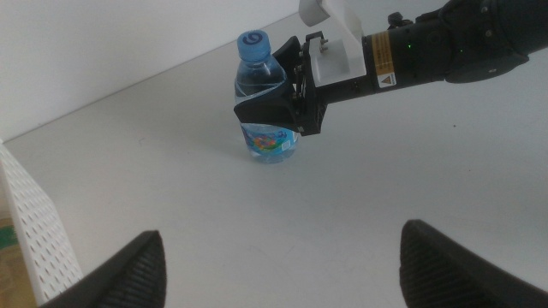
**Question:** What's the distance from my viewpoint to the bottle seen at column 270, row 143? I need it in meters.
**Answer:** 0.430 m

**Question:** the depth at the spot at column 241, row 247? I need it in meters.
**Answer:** 0.406 m

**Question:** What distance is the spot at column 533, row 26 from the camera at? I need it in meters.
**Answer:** 0.284 m

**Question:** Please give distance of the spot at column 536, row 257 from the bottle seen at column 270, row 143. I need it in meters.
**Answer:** 0.282 m

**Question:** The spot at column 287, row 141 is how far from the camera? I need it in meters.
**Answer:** 0.438 m

